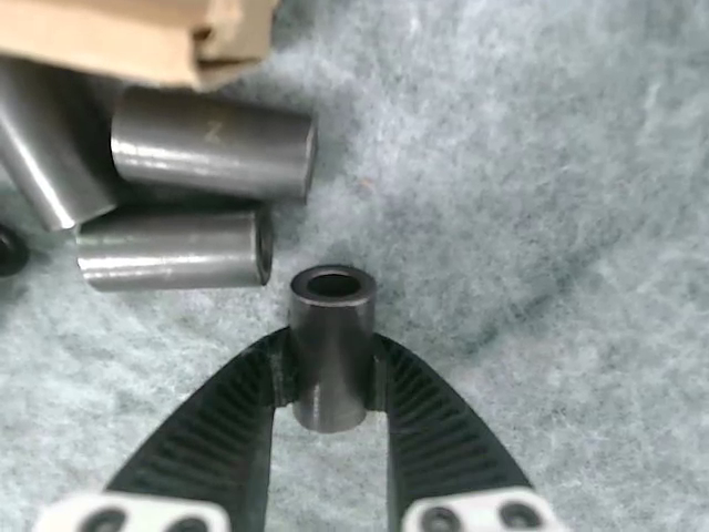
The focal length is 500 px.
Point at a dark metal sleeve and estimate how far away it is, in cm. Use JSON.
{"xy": [332, 333], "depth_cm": 10.1}
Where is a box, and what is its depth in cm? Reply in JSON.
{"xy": [133, 45], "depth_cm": 5.6}
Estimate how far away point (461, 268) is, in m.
0.11
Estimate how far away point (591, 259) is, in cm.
11.3
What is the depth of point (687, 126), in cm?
10.2
